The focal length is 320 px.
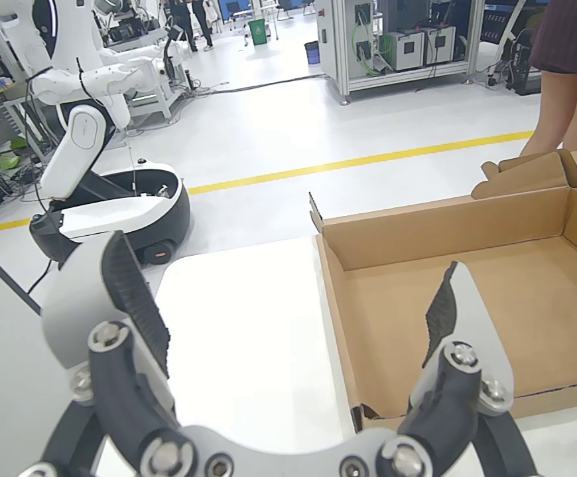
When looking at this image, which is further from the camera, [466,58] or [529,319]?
[466,58]

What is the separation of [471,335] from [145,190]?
1797 millimetres

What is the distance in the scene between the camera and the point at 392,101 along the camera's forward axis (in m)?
2.72

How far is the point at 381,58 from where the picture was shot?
281.1 centimetres

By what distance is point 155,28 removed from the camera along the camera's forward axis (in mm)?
3835

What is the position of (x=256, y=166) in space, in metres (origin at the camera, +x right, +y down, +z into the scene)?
(-0.221, -0.505, 2.245)

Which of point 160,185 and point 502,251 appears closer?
point 502,251

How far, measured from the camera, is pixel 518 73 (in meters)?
2.49

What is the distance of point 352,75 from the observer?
2861mm

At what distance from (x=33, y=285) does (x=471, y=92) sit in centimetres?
342.2

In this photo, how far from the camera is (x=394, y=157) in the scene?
79.62 inches

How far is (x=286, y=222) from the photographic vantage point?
1714mm

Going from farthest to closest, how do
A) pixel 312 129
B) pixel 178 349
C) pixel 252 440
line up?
1. pixel 312 129
2. pixel 178 349
3. pixel 252 440

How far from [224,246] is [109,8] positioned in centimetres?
280.7

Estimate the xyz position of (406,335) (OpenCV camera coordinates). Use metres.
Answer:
(0.123, 0.101, 0.328)

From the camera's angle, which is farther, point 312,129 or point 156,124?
point 156,124

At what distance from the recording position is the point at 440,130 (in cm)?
219.9

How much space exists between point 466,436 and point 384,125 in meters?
2.60

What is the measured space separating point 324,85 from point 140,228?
2701 mm

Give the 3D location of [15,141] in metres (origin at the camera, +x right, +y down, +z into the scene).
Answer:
(-2.843, -1.009, 3.165)

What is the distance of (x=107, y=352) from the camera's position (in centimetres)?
7.4

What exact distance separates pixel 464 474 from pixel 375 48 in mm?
3200

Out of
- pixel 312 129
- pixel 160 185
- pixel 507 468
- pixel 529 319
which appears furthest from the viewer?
pixel 312 129
